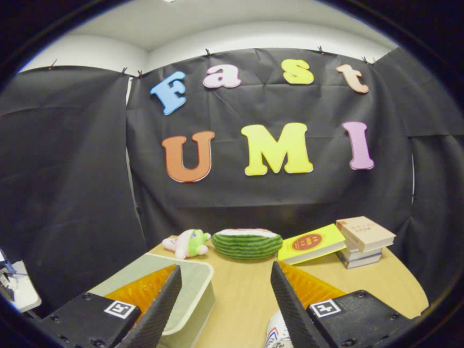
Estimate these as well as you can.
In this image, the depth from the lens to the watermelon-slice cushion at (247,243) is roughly 62.3 centimeters.
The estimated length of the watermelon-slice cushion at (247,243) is 28.0 centimeters.
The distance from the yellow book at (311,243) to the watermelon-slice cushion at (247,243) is 25.5 centimeters.
